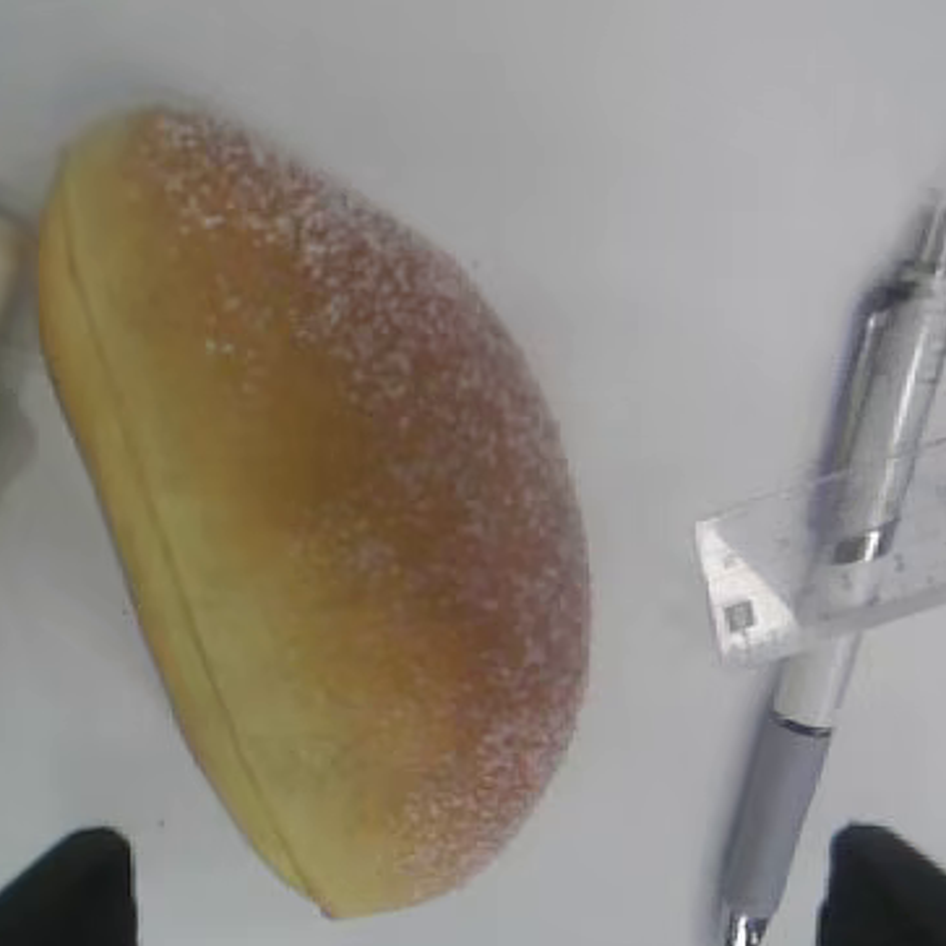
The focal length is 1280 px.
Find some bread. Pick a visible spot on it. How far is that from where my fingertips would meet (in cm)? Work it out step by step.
Where the fingertips would meet: pixel (481, 921), depth ~ 12.0 cm
Bread: pixel (314, 428), depth ~ 15.0 cm
Forward = object depth - fingertip depth = 15.0 - 12.0 = 3.0 cm
Right of the fingertips ~ -1.9 cm
Down from the fingertips ~ -5.0 cm
Total distance = sqrt(forward**2 + right**2 + down**2) = sqrt(3.0**2 + (-1.9)**2 + (-5.0)**2) = 6.1 cm
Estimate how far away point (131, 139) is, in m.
0.16
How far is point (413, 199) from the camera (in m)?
0.20
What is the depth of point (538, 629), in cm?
16.1
